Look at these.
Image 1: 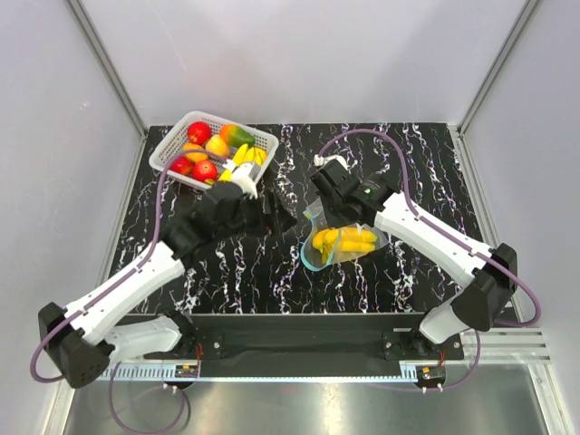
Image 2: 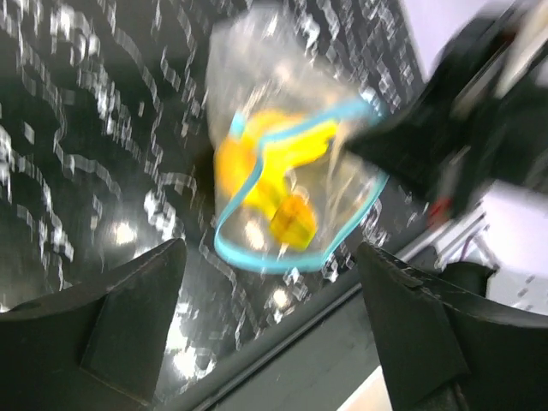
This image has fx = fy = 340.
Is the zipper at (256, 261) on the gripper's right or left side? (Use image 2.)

left

